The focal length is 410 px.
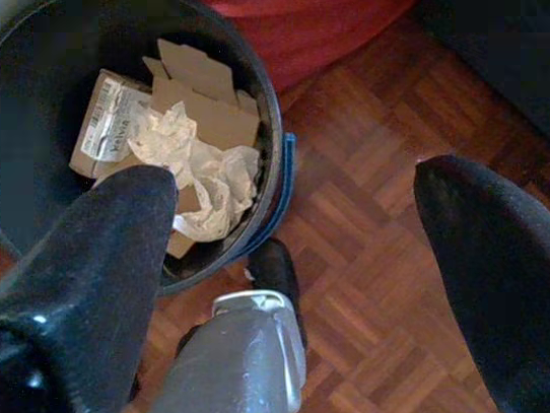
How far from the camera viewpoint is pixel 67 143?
18.47 inches

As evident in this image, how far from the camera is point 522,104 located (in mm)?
564

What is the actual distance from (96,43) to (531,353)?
457 mm

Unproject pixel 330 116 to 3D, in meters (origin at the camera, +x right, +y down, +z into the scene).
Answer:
(0.083, -0.136, 0.612)

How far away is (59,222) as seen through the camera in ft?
0.231

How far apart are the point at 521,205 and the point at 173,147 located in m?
0.432

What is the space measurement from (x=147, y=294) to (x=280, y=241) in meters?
0.551

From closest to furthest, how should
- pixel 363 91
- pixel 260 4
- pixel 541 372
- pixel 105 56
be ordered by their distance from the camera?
pixel 541 372 → pixel 260 4 → pixel 105 56 → pixel 363 91

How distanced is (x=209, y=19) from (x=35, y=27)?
0.158 meters

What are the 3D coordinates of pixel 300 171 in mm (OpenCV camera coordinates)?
(39, -53, 623)

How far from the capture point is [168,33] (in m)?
0.402

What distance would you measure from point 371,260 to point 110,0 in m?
0.474

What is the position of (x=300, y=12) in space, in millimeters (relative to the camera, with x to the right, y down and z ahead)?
(25, -189, 396)

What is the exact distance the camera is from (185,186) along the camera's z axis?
1.452ft

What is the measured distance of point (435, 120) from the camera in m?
0.603

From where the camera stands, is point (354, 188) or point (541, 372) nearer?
point (541, 372)

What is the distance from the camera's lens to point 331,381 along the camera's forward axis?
63.5 cm

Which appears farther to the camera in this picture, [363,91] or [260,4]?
[363,91]

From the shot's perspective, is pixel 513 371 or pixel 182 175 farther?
pixel 182 175

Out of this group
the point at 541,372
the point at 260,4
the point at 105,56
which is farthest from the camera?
the point at 105,56

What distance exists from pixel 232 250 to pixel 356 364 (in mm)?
372

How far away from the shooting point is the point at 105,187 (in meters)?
0.081

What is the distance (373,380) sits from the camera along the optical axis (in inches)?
24.79
